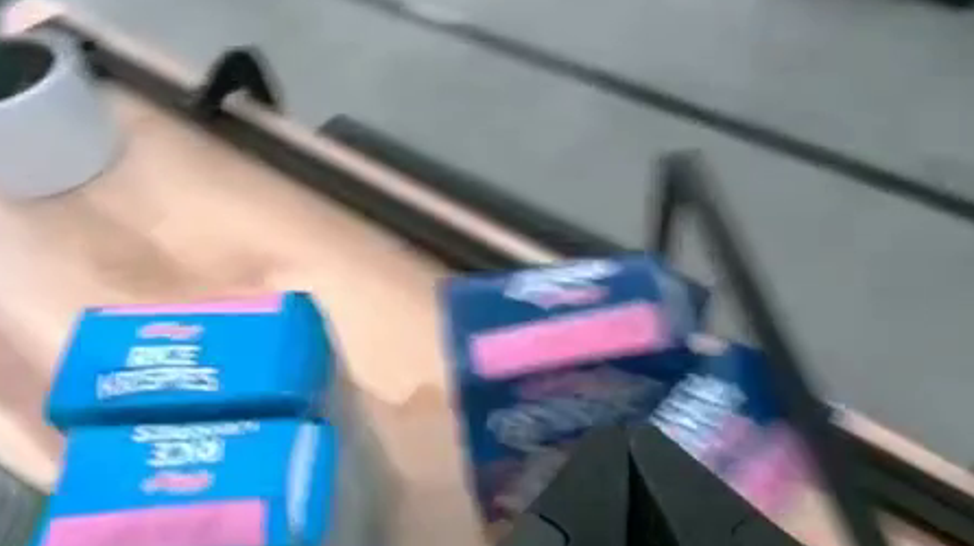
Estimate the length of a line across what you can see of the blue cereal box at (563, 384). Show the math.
Real size: about 6.0 cm
Opposite edges: (457, 401), (688, 366)
Size in pixels = sqrt((688 - 457)^2 + (401 - 366)^2) = 234 px
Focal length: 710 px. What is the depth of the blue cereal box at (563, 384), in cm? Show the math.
Depth = focal length * real size / size in pixels = 710 * 6.0 / 234 = 18.2 cm
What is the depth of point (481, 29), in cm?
217.8
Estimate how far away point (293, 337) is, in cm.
19.7
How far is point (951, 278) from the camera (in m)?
1.53
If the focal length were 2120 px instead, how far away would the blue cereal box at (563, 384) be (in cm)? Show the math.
Depth = focal length * real size / size in pixels = 2120 * 6.0 / 234 = 54.4 cm
